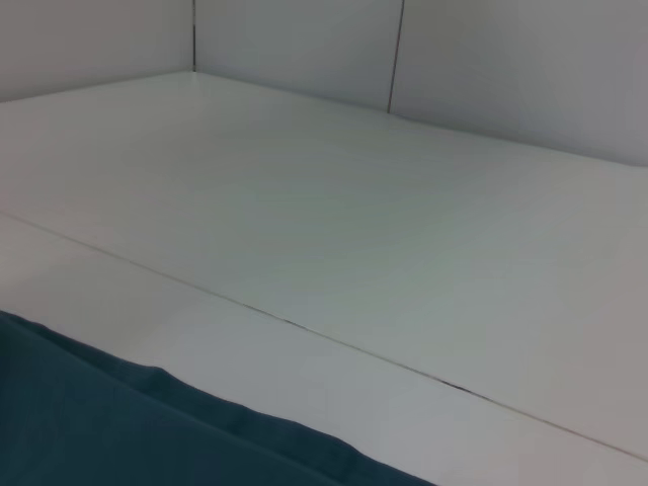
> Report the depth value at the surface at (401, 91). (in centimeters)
About 91.9 centimeters.
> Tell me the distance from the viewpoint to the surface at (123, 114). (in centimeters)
About 81.5 centimeters.
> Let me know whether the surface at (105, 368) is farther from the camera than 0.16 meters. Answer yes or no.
Yes.
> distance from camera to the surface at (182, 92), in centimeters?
About 95.7 centimeters.
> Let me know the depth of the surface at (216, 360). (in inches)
About 13.9 inches.
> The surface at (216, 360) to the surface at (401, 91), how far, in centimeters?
About 66.1 centimeters.
